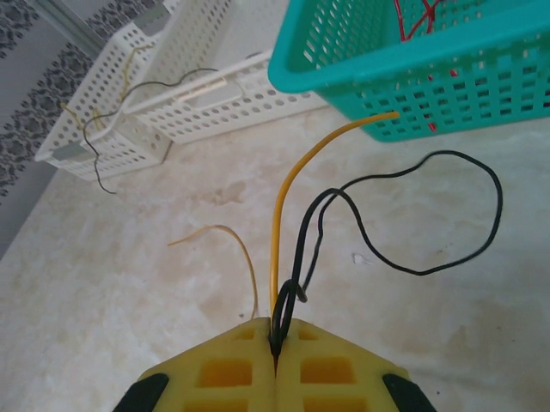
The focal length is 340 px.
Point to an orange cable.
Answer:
[287,184]

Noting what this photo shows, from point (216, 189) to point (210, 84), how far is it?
0.345 feet

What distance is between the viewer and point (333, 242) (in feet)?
0.827

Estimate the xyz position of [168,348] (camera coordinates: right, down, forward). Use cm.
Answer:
(-9.1, 11.9, 28.6)

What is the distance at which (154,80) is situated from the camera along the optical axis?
16.89 inches

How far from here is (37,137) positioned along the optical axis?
0.707m

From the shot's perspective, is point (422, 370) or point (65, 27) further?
point (65, 27)

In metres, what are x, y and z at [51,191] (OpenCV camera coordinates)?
(-0.425, -0.034, 0.636)

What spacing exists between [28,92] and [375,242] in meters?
0.789

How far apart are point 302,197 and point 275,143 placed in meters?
0.082

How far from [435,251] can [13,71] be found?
84.0 cm

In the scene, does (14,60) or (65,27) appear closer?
(14,60)

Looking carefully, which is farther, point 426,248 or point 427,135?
point 427,135

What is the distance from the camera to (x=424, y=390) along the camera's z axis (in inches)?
6.99

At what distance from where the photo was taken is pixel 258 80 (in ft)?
1.005

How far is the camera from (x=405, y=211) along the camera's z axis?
0.767 feet

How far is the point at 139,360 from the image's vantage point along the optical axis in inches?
11.73

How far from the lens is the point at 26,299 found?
1.541ft

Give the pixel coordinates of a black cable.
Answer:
(412, 266)
